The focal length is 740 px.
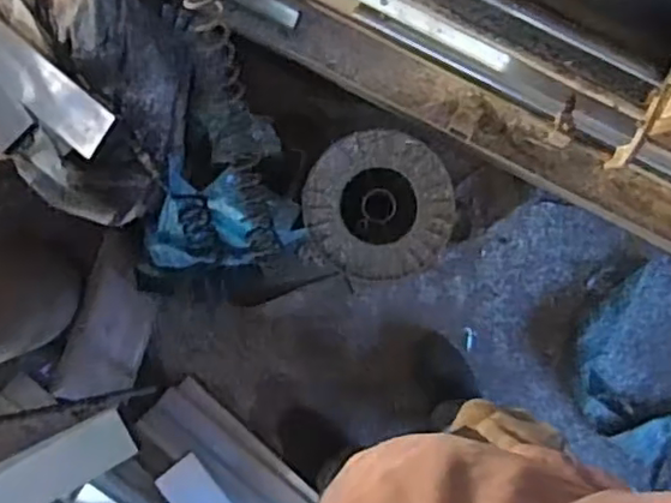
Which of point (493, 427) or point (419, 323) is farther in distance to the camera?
point (419, 323)

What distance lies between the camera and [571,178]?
4.060ft

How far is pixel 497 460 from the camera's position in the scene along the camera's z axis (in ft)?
1.873

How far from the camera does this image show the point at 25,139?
46.99 inches

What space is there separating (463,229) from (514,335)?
0.744 feet

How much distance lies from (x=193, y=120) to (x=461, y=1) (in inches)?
21.55

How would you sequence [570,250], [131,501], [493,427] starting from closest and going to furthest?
[493,427], [131,501], [570,250]

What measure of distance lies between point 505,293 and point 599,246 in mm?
199

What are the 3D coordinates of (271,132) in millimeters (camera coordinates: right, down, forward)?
(-105, -203, 1244)

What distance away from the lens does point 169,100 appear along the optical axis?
120.6 cm

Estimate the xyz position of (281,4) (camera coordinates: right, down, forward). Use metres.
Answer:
(-0.087, -0.408, 1.194)

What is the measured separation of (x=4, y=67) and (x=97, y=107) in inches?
7.71

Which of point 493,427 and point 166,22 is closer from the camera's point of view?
point 493,427

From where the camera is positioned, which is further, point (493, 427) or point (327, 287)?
point (327, 287)

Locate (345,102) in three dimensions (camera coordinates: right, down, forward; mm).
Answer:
(20, -277, 1348)

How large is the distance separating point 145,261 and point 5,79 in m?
0.383

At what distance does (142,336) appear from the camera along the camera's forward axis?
1.416 m

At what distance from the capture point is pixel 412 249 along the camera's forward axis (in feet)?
4.117

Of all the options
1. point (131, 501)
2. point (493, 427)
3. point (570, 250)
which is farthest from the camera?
point (570, 250)

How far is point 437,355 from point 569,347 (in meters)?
0.255

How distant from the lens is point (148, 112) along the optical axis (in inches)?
46.77

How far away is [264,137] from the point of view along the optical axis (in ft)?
4.069

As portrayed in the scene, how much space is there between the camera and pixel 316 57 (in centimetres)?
123.3
